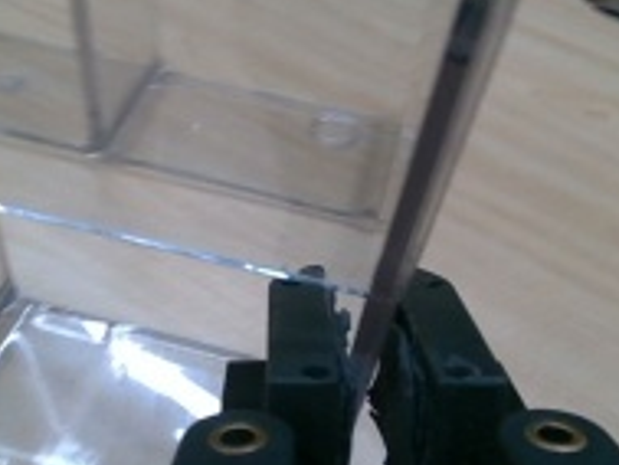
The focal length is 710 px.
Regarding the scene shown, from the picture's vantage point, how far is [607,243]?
20.9 centimetres

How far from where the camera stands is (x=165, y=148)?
0.707ft

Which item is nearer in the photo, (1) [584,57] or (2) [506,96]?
(2) [506,96]

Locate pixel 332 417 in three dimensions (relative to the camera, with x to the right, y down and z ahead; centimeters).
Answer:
(0.2, 2.0, 7.5)

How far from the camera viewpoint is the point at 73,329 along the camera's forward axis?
166mm

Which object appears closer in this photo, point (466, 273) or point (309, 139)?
point (466, 273)

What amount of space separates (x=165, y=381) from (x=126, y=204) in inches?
2.29

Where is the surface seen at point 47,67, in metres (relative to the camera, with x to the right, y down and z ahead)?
(-0.087, -0.054, 0.236)

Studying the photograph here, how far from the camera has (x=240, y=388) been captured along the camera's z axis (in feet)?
0.281

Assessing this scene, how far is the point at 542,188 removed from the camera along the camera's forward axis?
0.223 metres

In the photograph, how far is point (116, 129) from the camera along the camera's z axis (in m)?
0.218

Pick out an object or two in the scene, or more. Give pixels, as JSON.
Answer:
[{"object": "thin end wall", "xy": [456, 93]}]

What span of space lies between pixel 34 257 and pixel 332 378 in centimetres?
12.6

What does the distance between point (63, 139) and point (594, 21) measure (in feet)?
0.722

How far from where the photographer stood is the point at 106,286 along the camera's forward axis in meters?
0.176

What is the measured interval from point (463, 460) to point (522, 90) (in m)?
0.208

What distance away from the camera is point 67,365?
6.28 inches

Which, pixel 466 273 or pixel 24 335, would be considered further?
pixel 466 273
